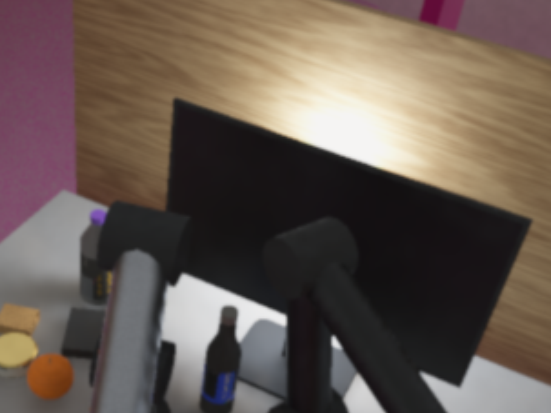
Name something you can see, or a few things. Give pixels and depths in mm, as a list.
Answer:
- monitor [395, 224]: 1306 mm
- bottle [90, 271]: 1569 mm
- box [17, 321]: 1523 mm

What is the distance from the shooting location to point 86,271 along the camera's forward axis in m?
1.573

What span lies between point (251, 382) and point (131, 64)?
691 mm

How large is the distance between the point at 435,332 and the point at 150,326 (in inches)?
20.00

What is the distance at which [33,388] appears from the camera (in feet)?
4.545

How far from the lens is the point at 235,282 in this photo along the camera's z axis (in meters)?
1.507

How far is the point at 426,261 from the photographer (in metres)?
1.317

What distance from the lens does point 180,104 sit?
135.4cm

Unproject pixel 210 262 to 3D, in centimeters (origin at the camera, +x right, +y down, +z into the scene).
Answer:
(-11.7, 10.1, 150.7)

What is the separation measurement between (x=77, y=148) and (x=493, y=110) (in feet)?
3.040

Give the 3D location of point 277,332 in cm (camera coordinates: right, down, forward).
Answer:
(0.3, 24.1, 161.9)

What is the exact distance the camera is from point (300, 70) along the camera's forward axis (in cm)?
157.4

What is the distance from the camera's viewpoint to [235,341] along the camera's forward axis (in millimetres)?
1358

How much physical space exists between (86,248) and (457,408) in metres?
0.736

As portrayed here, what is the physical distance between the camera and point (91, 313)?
1568 millimetres
